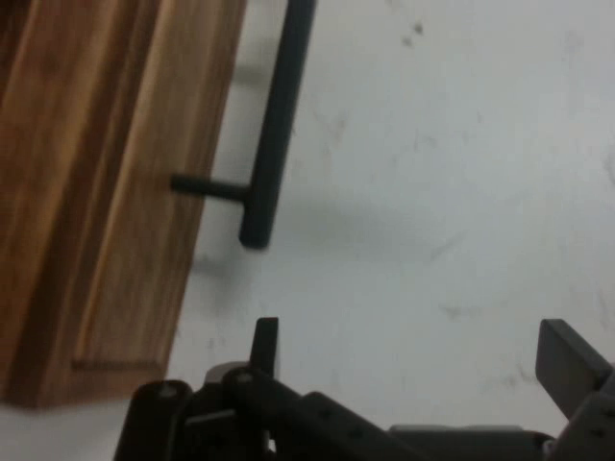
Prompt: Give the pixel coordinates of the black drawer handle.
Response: x=274, y=115

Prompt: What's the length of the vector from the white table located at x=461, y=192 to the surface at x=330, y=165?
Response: 86 millimeters

